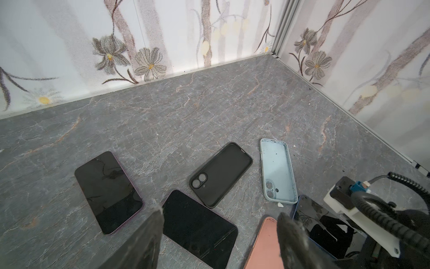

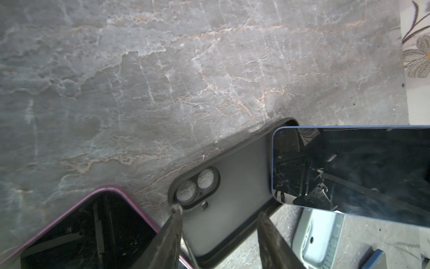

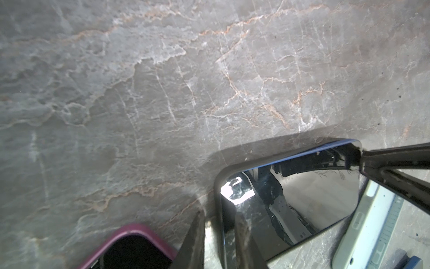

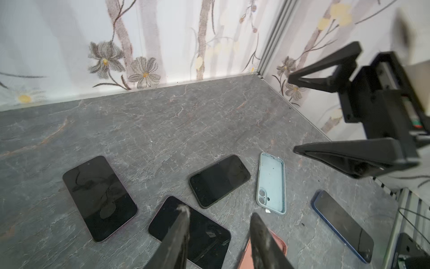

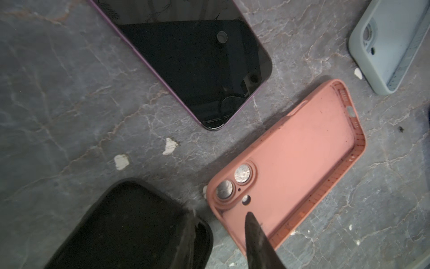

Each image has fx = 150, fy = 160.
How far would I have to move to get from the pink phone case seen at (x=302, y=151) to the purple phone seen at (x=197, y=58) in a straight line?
11.1 cm
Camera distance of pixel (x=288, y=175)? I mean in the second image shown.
14.6 cm
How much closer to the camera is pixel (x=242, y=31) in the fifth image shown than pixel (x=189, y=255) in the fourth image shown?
15.4 cm
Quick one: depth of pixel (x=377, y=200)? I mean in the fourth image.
45.5 cm
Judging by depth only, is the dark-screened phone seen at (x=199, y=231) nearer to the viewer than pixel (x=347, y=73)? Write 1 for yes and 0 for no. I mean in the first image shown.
1
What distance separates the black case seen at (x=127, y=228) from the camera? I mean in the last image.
9.1 cm
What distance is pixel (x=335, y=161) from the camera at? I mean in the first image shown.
40.2 cm
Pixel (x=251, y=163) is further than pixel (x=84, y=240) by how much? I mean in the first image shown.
11.1 cm
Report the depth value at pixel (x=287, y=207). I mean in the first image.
31.9 cm
